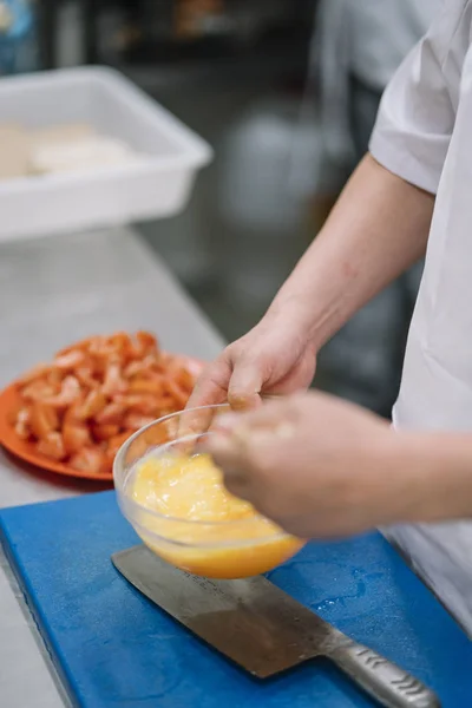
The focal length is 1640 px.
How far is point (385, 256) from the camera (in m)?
1.489
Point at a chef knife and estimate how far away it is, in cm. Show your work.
Pixel: (266, 628)
Edges: (112, 559), (438, 703)
Apparent size = √((438 - 112)² + (703 - 559)²) = 356 px
True size ≈ 27.2 cm
Depth = focal length · true size / apparent size = 1640 · 27.2 / 356 = 125.3 cm
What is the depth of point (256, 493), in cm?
109.0
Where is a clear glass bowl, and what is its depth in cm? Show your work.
Pixel: (191, 535)
Edges: (135, 433), (250, 575)
Apparent size = √((250 - 135)² + (575 - 433)²) = 183 px
True size ≈ 13.9 cm
Depth = focal length · true size / apparent size = 1640 · 13.9 / 183 = 124.6 cm
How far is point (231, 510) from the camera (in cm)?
129.4
